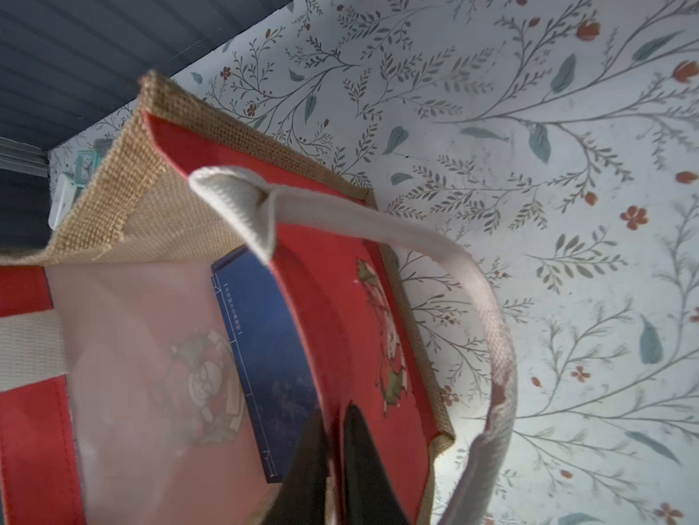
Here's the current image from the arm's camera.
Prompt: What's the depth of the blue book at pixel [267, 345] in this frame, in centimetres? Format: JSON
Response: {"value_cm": 26.2}

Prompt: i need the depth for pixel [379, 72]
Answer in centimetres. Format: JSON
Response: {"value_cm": 32.6}

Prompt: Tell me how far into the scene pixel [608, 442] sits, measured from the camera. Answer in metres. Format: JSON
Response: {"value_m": 0.248}

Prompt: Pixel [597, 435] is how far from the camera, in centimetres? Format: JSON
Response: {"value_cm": 25.1}

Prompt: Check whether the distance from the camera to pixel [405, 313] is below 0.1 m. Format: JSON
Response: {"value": false}

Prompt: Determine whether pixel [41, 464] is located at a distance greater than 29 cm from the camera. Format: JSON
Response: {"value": false}

